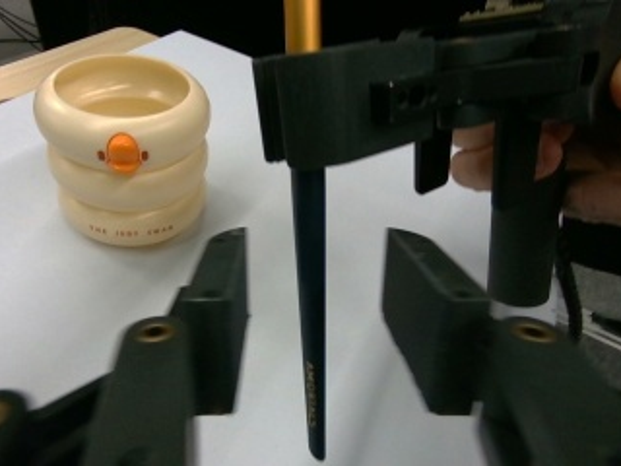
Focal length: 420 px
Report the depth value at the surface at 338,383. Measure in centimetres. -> around 25.3 centimetres
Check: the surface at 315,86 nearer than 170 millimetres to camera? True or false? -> true
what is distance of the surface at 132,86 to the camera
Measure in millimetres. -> around 285 millimetres
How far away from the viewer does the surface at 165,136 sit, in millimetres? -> around 232 millimetres
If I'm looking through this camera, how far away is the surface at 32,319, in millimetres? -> around 236 millimetres
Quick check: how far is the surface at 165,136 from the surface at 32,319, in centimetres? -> around 13.3 centimetres
